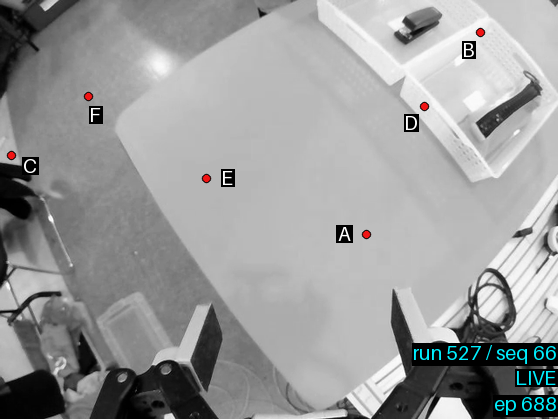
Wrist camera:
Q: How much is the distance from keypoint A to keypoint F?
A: 1.839 m
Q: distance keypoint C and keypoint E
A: 1.971 m
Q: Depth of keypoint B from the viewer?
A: 0.464 m
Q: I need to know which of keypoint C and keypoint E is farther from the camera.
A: keypoint C
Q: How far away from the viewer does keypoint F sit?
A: 1.556 m
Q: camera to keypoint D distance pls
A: 0.440 m
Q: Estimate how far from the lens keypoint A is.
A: 0.456 m
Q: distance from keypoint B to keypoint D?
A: 0.260 m
